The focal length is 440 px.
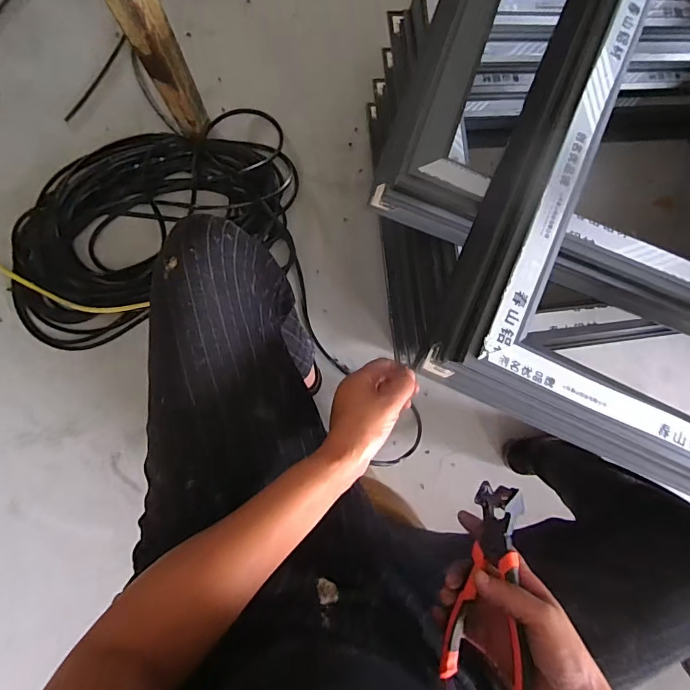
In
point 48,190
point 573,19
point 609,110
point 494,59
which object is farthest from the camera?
point 48,190

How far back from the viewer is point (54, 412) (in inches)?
35.16

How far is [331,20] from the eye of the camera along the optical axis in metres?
0.920

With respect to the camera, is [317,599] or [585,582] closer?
[317,599]

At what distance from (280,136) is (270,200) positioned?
147 mm

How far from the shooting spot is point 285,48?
922 mm

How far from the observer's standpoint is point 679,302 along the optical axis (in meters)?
0.534

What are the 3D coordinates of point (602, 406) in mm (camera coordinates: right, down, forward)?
(247, 57, 410)

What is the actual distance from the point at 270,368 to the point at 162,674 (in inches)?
9.55

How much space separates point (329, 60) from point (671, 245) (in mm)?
968

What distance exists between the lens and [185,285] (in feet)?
1.431

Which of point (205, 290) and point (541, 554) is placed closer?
point (205, 290)

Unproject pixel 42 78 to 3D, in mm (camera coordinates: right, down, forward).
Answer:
(-612, -544, 874)

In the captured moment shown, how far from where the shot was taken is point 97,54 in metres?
0.882

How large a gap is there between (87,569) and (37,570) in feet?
0.301

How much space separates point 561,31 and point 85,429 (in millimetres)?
1024

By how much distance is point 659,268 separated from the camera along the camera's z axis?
496mm

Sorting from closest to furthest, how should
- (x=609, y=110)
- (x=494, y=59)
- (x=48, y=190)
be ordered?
1. (x=609, y=110)
2. (x=494, y=59)
3. (x=48, y=190)

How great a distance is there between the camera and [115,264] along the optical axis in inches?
35.86

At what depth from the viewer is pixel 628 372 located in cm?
98.4

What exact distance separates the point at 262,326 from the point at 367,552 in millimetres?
253

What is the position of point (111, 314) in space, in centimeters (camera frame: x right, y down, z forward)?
(-45.4, -6.5, 88.7)

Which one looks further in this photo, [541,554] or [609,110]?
[541,554]
